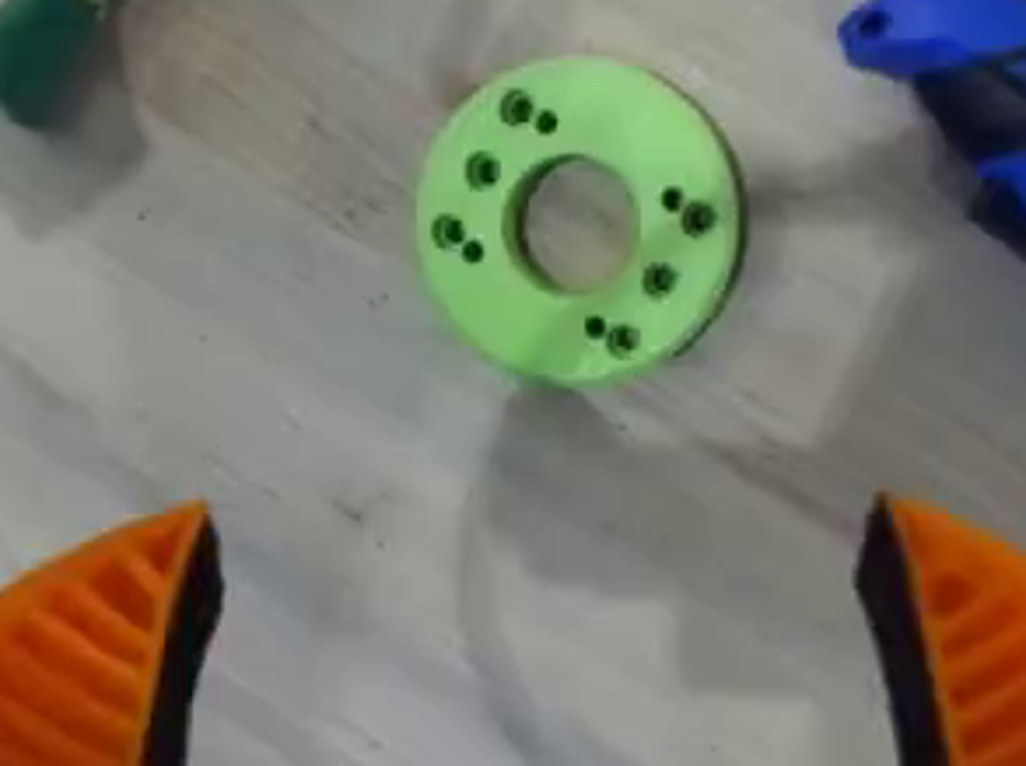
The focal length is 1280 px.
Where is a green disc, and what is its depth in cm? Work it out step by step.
Position in the image: (576, 110)
Edges: (579, 57), (579, 383)
Span in pixels = 383 - 57 = 326 px
Physical span: about 8.7 cm
Depth = focal length * physical span / span in pixels = 1280 * 8.7 / 326 = 34.2 cm
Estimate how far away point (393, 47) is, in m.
0.370
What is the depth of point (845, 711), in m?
0.382
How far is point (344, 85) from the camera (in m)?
0.375
